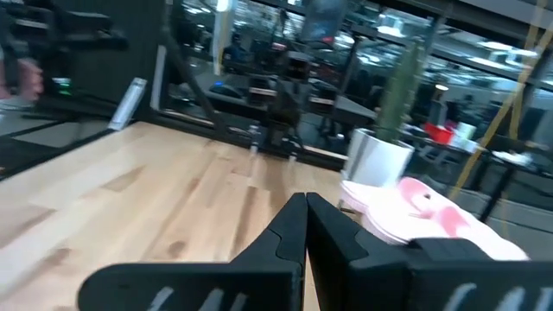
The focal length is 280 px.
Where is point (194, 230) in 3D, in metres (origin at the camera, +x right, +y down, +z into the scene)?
(-0.120, 0.101, 0.381)

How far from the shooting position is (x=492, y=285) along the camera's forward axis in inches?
1.39

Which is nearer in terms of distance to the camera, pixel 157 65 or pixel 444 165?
pixel 157 65

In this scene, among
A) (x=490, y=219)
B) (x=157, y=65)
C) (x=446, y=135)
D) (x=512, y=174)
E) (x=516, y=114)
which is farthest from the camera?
(x=516, y=114)

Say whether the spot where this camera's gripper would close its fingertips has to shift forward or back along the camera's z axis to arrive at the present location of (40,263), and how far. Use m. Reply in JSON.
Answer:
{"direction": "forward", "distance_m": 0.160}

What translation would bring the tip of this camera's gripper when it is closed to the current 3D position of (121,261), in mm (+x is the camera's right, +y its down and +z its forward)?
(-184, 94, 188)

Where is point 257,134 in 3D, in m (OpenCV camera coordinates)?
(-0.071, -0.062, 0.781)

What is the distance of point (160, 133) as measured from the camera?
69.2 centimetres

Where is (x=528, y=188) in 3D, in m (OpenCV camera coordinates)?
(3.604, 0.474, 4.065)

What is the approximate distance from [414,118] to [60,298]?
351.2 cm

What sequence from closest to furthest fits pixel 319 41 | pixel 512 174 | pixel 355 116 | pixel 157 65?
pixel 157 65
pixel 355 116
pixel 319 41
pixel 512 174

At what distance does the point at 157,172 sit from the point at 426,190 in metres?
0.479

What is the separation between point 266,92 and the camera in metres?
0.568

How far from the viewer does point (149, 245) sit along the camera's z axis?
33.0 centimetres

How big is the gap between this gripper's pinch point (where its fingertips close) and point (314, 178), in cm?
58.7

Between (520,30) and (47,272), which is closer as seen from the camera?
(47,272)

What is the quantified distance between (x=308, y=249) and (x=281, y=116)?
2.173 ft

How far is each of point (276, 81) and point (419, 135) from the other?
2208mm

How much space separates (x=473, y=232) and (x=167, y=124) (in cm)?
70.6

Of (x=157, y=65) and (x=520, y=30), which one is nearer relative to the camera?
(x=157, y=65)

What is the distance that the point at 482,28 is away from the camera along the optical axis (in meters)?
3.392

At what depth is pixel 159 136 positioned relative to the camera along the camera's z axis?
2.181ft

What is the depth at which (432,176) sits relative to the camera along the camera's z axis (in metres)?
3.518

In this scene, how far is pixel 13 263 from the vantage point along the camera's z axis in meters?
0.261

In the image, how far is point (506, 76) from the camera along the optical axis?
3576 millimetres

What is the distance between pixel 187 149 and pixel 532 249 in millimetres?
3749

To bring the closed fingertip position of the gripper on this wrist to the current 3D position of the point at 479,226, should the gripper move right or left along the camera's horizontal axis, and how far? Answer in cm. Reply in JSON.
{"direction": "right", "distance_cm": 26.9}
